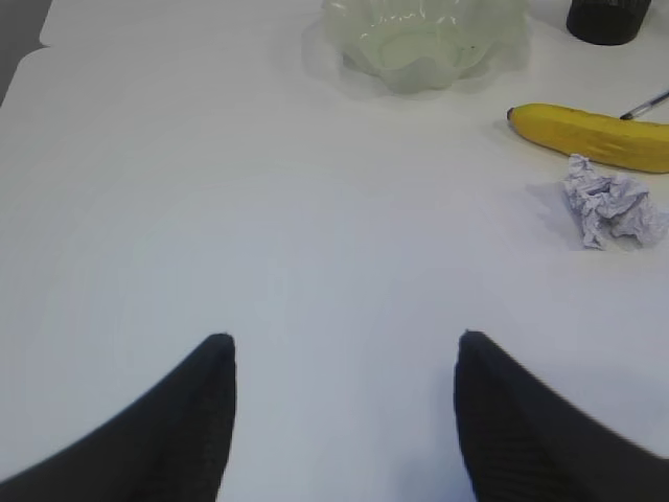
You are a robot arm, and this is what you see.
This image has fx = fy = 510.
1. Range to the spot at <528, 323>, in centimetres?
36.9
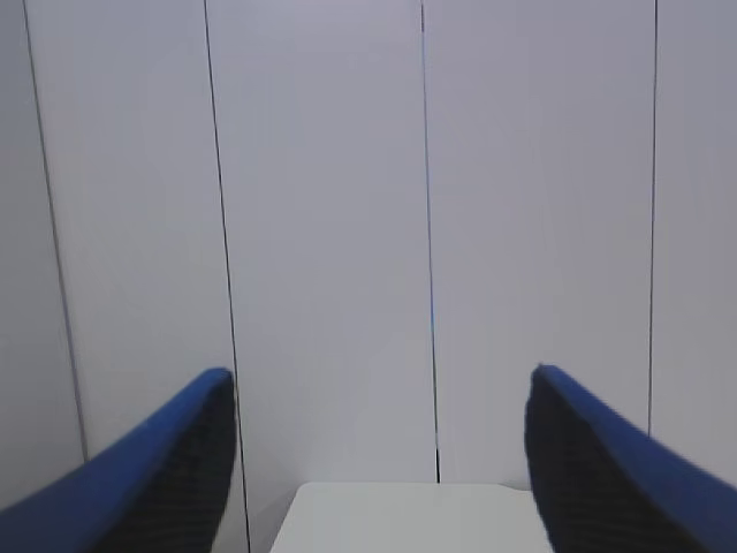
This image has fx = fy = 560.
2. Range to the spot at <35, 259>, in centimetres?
107.1
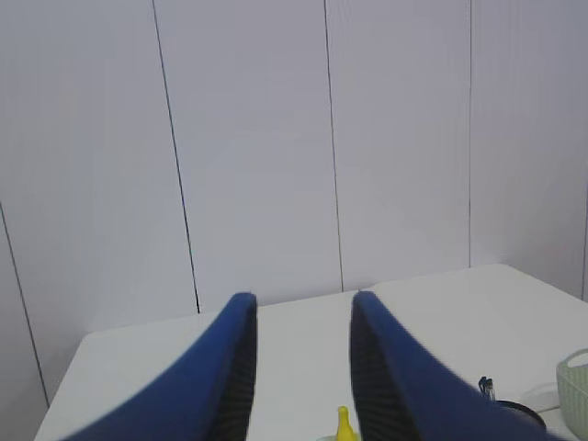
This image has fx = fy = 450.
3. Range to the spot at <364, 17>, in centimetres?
112.5
